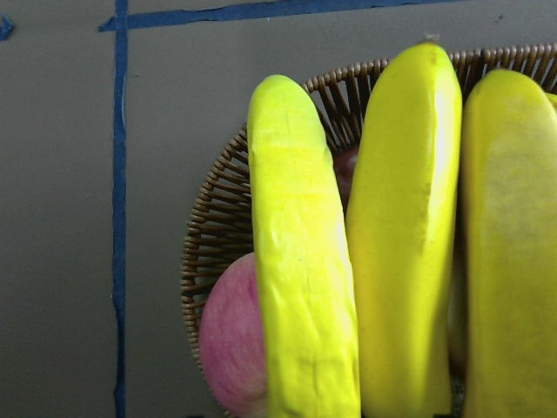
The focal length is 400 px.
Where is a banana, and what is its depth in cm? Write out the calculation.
Pixel: (305, 267)
Edge pixels: (255, 251), (346, 243)
Span in pixels = √((346 − 255)² + (251 − 243)²) = 91 px
True span ≈ 3.3 cm
Depth = focal length × true span ÷ span in pixels = 400 × 3.3 ÷ 91 = 14.5 cm
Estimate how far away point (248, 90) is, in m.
0.26
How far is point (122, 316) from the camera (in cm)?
28.0
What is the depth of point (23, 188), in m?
0.29
